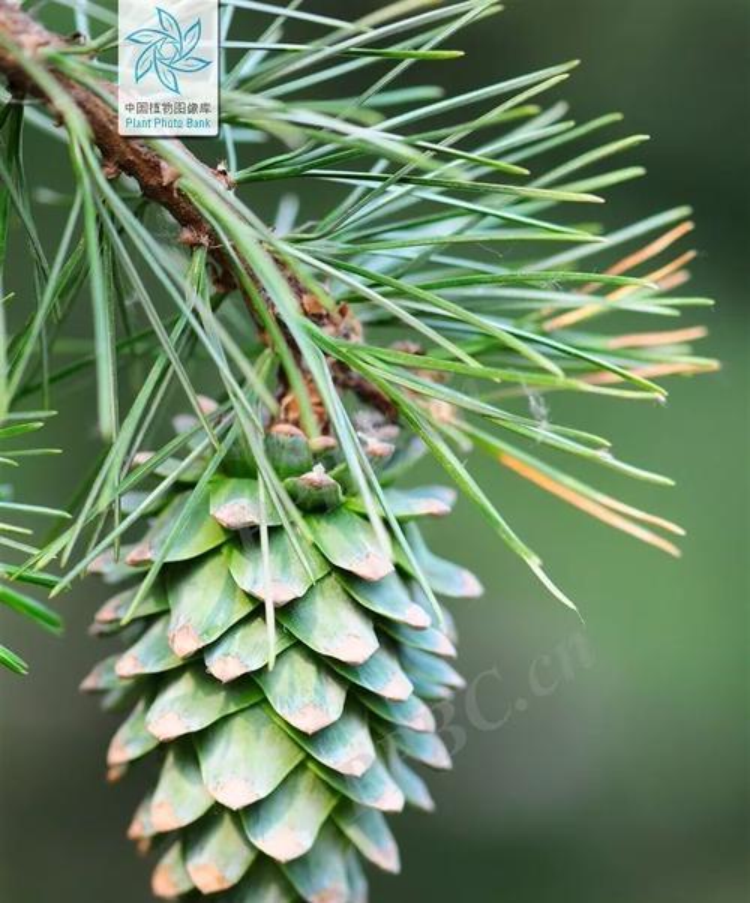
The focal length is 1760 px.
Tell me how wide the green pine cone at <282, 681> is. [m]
Around 0.058 meters

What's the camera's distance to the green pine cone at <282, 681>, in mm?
Around 291 millimeters

